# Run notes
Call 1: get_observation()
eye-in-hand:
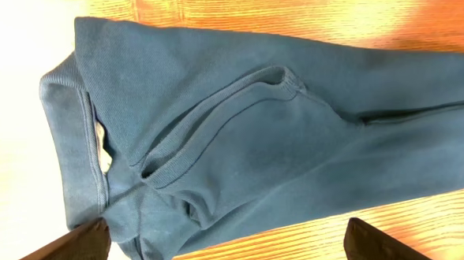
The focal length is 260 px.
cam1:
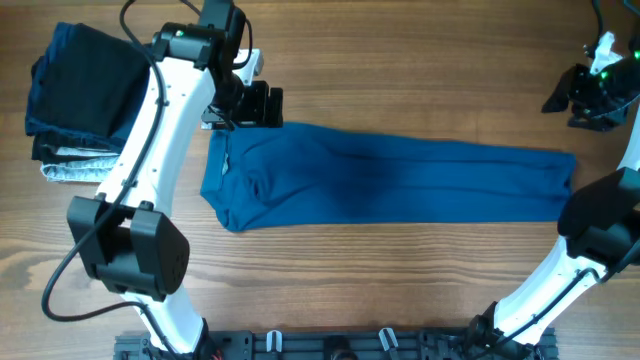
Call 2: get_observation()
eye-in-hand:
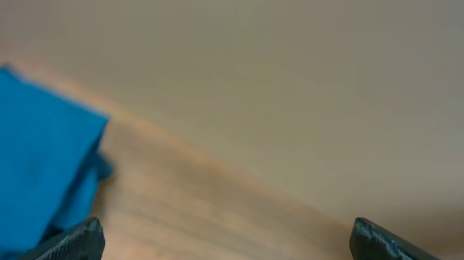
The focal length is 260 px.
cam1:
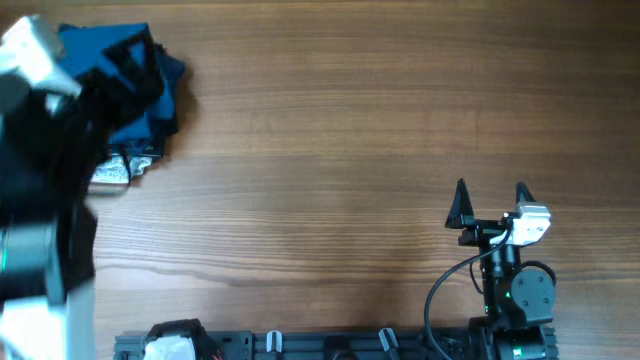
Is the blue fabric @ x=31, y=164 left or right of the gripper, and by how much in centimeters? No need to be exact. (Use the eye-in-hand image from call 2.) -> Probably 27 centimeters to the left.
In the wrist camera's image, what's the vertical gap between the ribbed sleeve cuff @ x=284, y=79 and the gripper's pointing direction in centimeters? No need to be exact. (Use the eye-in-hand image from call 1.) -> Roughly 2 centimeters up.
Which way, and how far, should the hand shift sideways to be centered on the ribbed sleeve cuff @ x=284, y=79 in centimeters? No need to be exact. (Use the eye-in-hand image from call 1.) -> It comes to 5 centimeters to the right.
